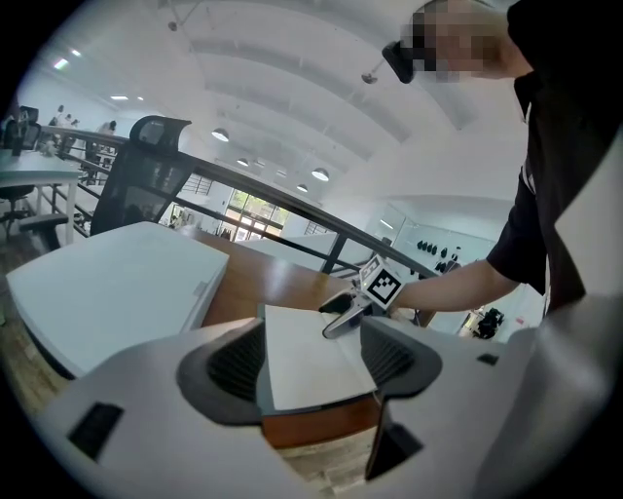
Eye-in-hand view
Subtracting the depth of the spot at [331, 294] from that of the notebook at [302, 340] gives -27.5 centimetres.
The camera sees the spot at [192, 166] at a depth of 42.5 centimetres.
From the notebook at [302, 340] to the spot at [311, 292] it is 22.7 centimetres.
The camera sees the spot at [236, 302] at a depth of 27.3 centimetres.
